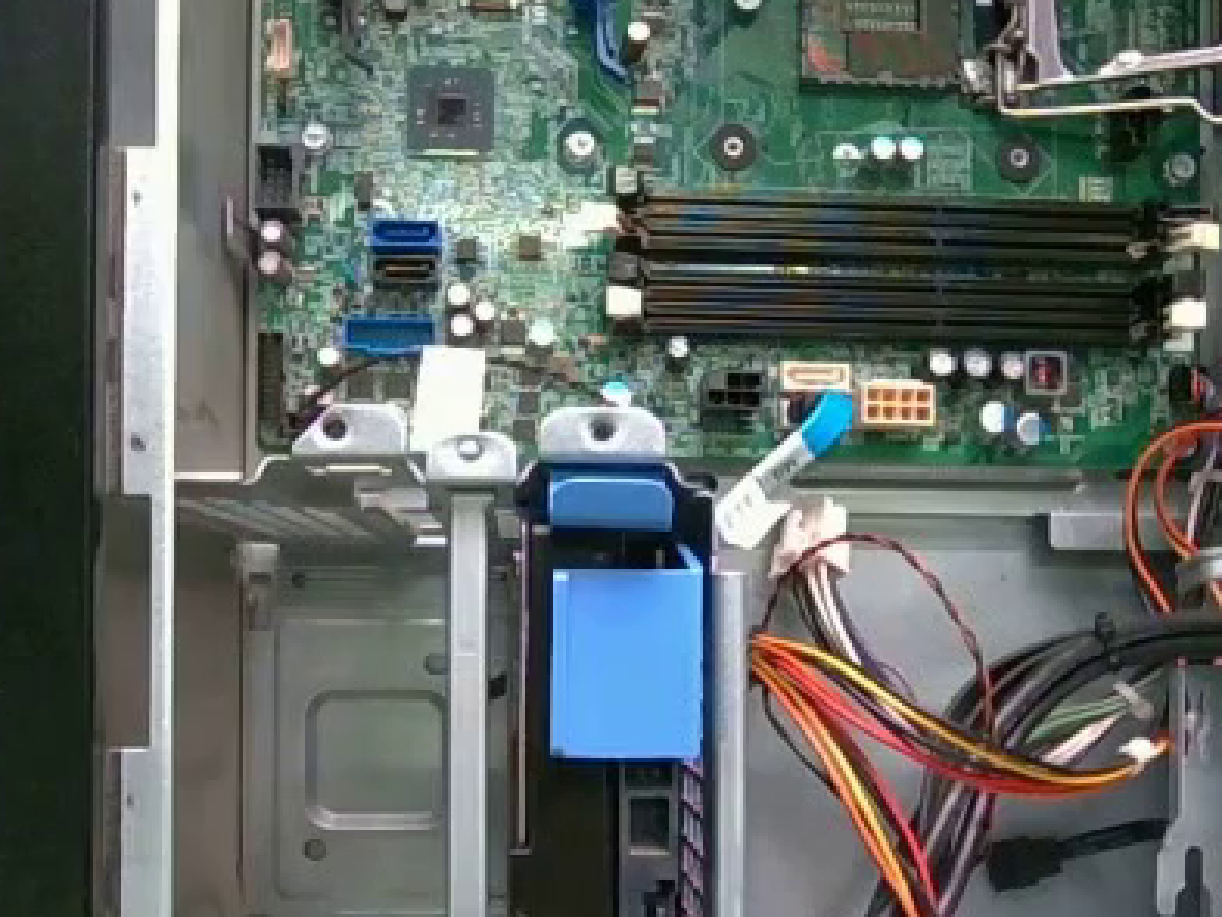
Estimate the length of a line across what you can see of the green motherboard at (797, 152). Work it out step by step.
True size ≈ 24.3 cm
Opposite edges: (259, 152), (1195, 152)
Apparent size = 1195 − 259 = 936 px
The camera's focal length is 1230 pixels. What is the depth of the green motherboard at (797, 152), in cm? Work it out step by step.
Distance = focal length × true size / apparent size = 1230 × 24.3 / 936 = 31.9 cm
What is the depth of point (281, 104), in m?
0.31
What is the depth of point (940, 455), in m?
0.32
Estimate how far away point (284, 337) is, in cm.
30.9
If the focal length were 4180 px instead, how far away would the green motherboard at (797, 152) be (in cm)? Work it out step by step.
Distance = focal length × true size / apparent size = 4180 × 24.3 / 936 = 108.5 cm
